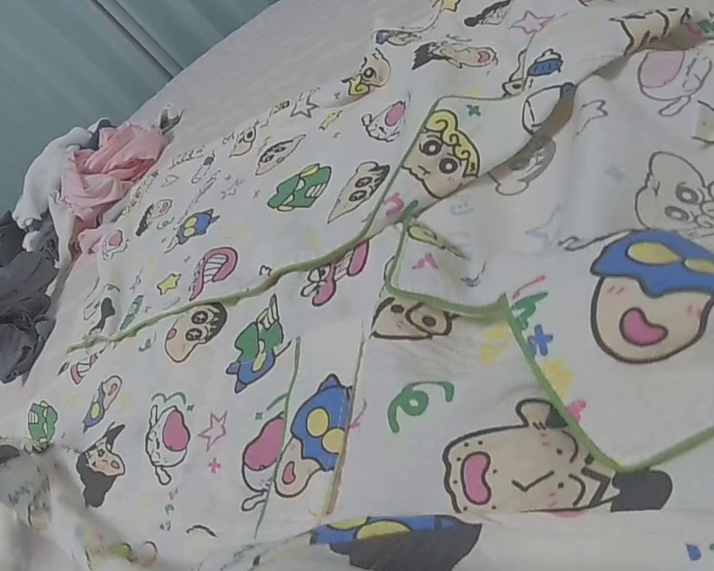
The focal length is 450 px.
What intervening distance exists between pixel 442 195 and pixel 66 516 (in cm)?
29.3

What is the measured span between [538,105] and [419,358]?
0.475ft

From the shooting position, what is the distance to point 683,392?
0.088 metres

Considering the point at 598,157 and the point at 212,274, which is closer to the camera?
the point at 598,157

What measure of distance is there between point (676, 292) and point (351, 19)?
60.8 cm

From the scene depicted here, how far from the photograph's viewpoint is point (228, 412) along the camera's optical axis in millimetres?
219

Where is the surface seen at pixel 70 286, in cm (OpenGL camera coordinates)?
(-41.6, 1.8, -61.0)

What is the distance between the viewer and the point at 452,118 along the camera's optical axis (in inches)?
9.00

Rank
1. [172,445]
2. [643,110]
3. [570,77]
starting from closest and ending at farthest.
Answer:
[643,110] → [570,77] → [172,445]

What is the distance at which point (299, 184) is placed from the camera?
32.7 cm

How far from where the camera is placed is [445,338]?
0.151 meters

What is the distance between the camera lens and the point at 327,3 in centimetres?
75.8

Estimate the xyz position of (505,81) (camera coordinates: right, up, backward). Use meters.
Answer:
(0.085, 0.125, -0.262)

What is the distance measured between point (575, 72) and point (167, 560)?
0.306 meters

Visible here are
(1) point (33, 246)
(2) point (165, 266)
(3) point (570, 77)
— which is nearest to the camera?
(3) point (570, 77)

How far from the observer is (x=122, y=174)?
692 mm

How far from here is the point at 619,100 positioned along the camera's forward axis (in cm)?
18.3

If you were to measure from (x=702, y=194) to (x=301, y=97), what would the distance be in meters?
0.352

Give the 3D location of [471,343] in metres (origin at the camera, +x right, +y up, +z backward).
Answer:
(0.038, -0.018, -0.147)

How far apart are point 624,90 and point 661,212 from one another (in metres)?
0.080

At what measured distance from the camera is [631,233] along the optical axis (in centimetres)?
11.6

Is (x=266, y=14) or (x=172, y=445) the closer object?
(x=172, y=445)
